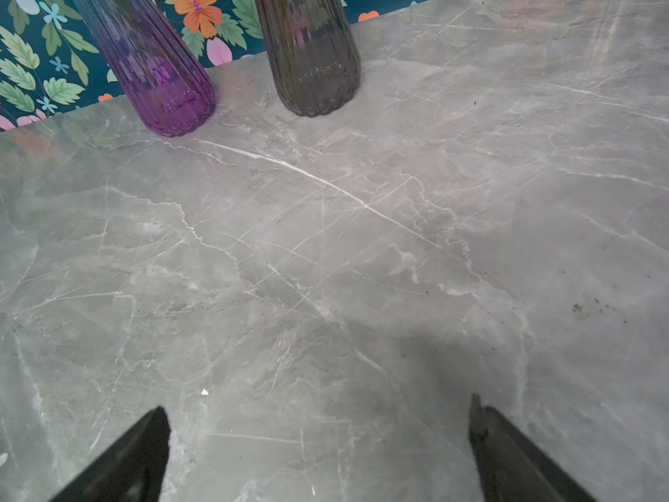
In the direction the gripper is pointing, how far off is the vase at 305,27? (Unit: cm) 31.2 centimetres
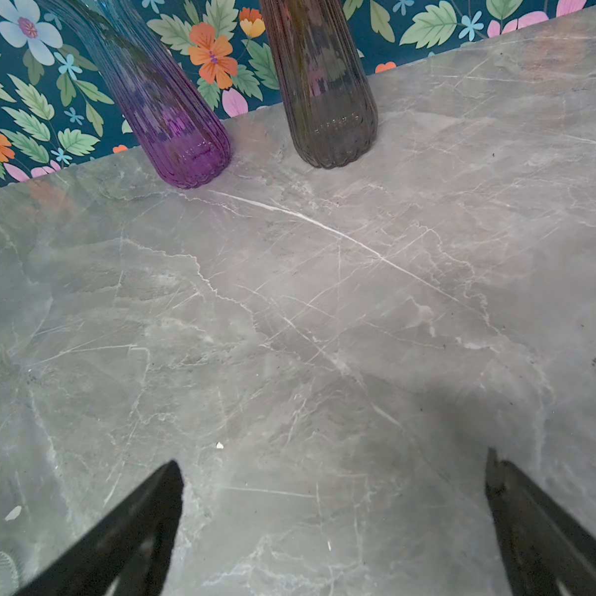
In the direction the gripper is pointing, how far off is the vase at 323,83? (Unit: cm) 31.4 centimetres
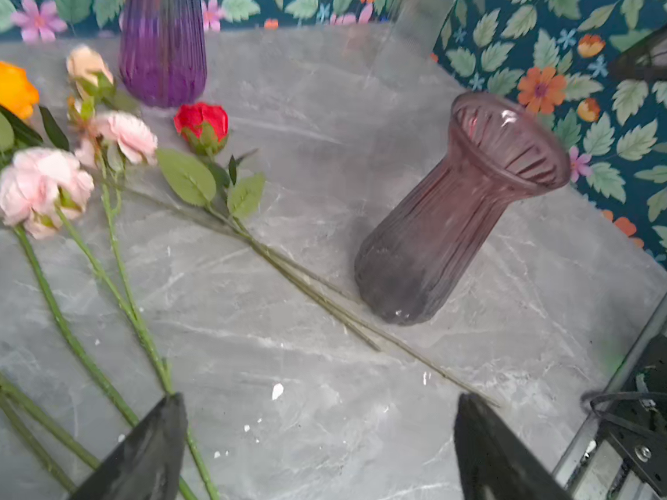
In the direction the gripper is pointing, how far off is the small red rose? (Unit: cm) 38.5 centimetres
